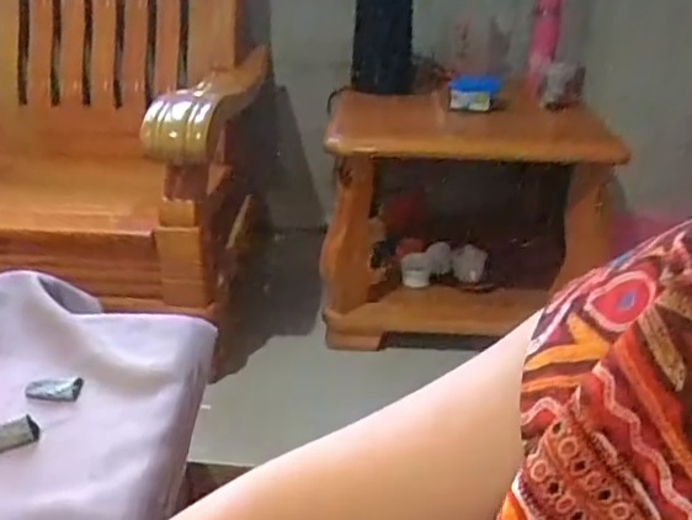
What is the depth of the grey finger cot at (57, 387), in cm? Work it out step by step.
Edge pixels: (24, 389), (81, 389)
Physical span ≈ 5.0 cm
Apparent span = 81 - 24 = 57 px
Focal length ≈ 720 px
Depth = focal length * physical span / apparent span = 720 * 5.0 / 57 = 63.2 cm
